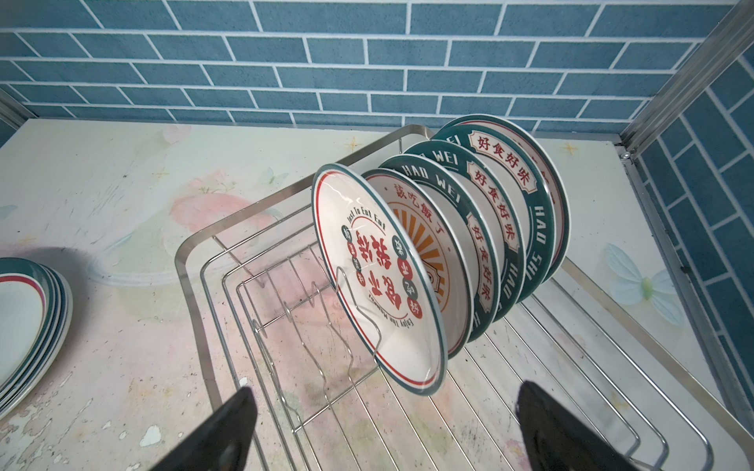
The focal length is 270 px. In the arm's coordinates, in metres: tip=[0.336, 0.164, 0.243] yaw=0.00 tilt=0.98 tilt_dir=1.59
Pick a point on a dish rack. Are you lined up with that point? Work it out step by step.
Dish rack: pixel (339, 416)
Spot straight below the gripper: (388, 404)
Gap right in the picture ≈ -0.055 m
Gap up in the picture ≈ -0.010 m
Picture right, in the arm's axes = (cos(yaw), sin(yaw)) = (cos(0.00), sin(0.00)) = (1.000, 0.000)
Picture up, in the arm's axes = (-sin(yaw), cos(yaw)) = (0.000, 1.000)
Move = gap right × picture right + gap up × picture up = -0.055 × (1.000, 0.000) + (-0.010) × (0.000, 1.000) = (-0.055, -0.010) m
New position = tip + move = (0.336, 0.164) + (-0.055, -0.010) = (0.281, 0.154) m
Length of the move = √((-0.055)² + (-0.010)²) = 0.056 m
Lined up (within 0.02 m)? 0.056 ≥ 0.02, so no
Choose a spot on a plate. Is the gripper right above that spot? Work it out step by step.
Plate: pixel (373, 260)
Spot straight below the gripper: (388, 404)
Gap right in the picture ≈ -0.009 m
Gap up in the picture ≈ 0.101 m
Picture right, in the arm's axes = (cos(yaw), sin(yaw)) = (cos(0.00), sin(0.00)) = (1.000, 0.000)
Picture up, in the arm's axes = (-sin(yaw), cos(yaw)) = (0.000, 1.000)
Move = gap right × picture right + gap up × picture up = -0.009 × (1.000, 0.000) + 0.101 × (0.000, 1.000) = (-0.009, 0.101) m
New position = tip + move = (0.336, 0.164) + (-0.009, 0.101) = (0.327, 0.265) m
Length of the move = √((-0.009)² + 0.101²) = 0.101 m
Lined up (within 0.02 m)? 0.101 ≥ 0.02, so no
